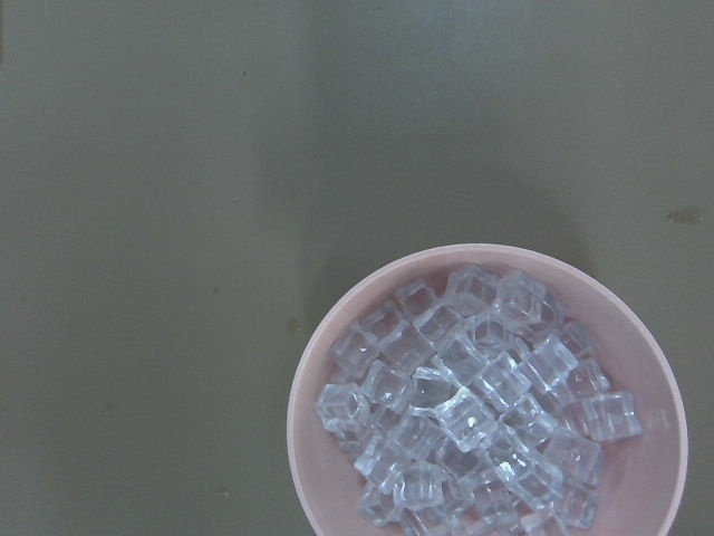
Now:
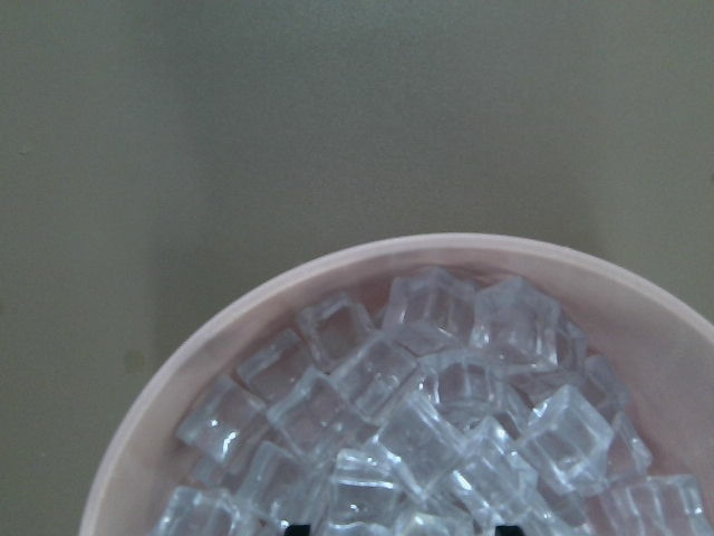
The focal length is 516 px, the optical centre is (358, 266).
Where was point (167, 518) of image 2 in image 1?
[322, 399]
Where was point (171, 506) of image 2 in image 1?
[323, 394]
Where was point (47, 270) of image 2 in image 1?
[244, 269]
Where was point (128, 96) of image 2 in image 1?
[295, 167]
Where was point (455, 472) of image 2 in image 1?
[483, 381]
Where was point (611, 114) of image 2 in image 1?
[596, 174]
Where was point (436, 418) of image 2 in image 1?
[474, 350]
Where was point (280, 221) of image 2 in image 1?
[383, 241]
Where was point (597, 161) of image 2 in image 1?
[587, 204]
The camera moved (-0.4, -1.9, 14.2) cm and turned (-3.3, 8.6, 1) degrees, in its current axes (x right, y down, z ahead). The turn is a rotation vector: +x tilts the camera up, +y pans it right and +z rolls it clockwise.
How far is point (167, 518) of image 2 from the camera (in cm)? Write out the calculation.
In image 1: (322, 399)
Lens distortion: small
Without the rotation = (322, 399) rotated by (3.3, -8.6, -1) degrees = (246, 371)
Parallax in y = 371 − 518 = -147 px
Pixels from centre = 371 − 266 = 105 px
Depth = (focal length × move down − pixels from centre × move ahead) / parallax = (516 × (-1.9) − 105 × 14.2) / (-147) = (-980.4 − 1491) / (-147) = -2471.4 / (-147) = 16.8 cm
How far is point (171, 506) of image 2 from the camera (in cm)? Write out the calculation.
In image 1: (323, 394)
Lens distortion: small
Without the rotation = (323, 394) rotated by (3.3, -8.6, -1) degrees = (247, 366)
Parallax in y = 366 − 506 = -140 px
Pixels from centre = 366 − 266 = 100 px
Depth = (focal length × move down − pixels from centre × move ahead) / parallax = (516 × (-1.9) − 100 × 14.2) / (-140) = (-980.4 − 1420) / (-140) = -2400.4 / (-140) = 17.1 cm
